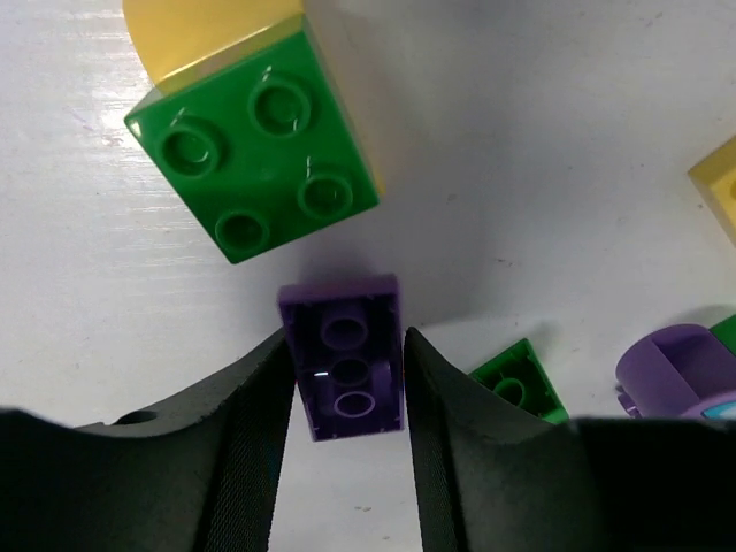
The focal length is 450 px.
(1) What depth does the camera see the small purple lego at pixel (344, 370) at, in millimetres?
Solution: 133 millimetres
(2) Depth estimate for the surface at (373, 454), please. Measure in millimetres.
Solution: 202 millimetres
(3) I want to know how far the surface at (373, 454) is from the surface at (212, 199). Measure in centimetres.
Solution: 15.8 centimetres
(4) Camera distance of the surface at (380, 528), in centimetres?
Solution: 24.9 centimetres
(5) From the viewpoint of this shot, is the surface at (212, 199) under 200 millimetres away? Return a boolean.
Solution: true
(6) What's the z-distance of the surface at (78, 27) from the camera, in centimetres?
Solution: 9.2 centimetres
